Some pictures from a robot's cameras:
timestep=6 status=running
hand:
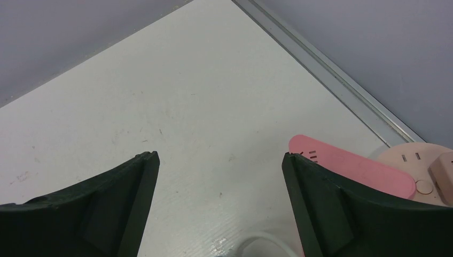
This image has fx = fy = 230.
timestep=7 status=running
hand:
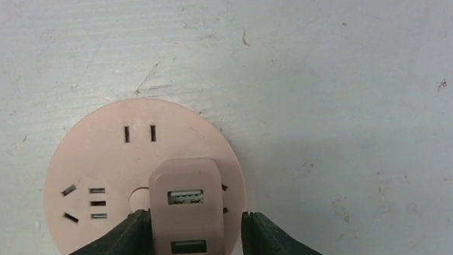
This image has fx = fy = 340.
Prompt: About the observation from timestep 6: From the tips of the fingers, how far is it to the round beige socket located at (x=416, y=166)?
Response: Approximately 227 mm.

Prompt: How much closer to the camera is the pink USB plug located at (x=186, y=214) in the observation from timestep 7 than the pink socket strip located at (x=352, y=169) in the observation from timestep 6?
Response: 112 mm.

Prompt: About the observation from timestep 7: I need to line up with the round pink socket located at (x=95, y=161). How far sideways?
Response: 49 mm left.

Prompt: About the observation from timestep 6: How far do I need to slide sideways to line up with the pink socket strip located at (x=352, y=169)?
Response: 139 mm right.

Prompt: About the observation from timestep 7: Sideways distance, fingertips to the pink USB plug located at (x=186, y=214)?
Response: 4 mm left.

